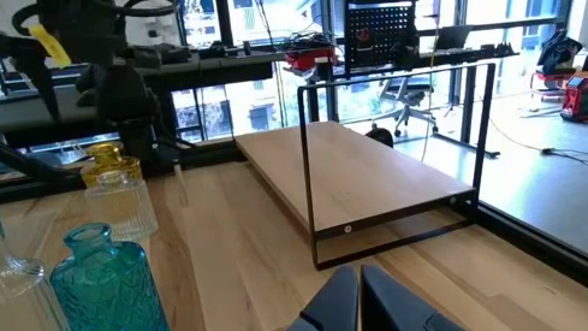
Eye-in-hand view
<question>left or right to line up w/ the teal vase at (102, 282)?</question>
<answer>Left</answer>
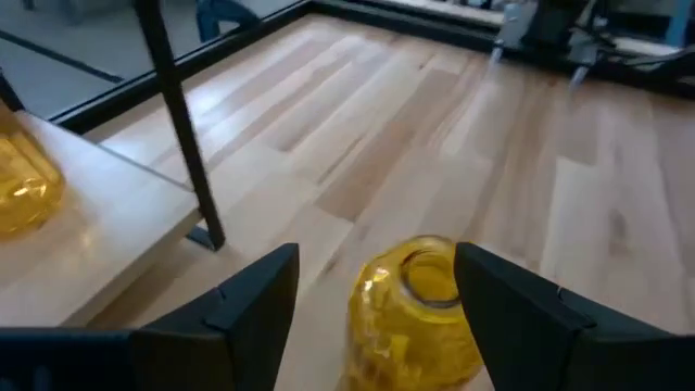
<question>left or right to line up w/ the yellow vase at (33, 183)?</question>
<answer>Left</answer>
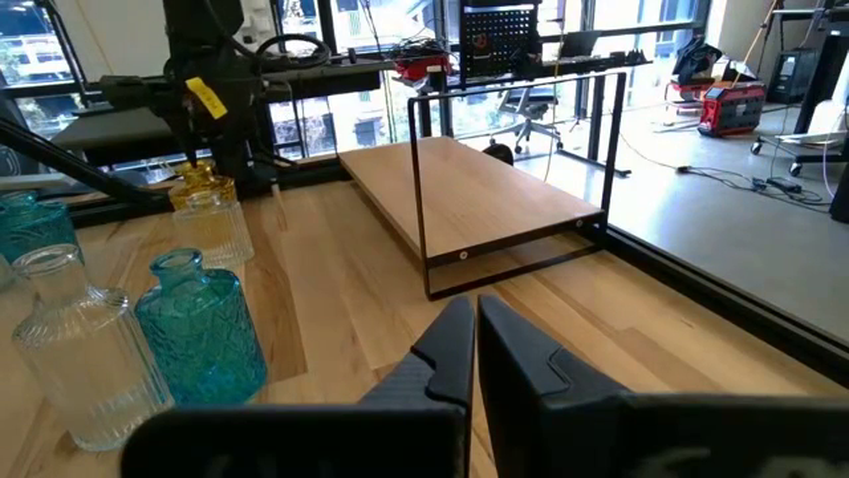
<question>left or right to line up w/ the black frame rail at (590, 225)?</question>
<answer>Right</answer>
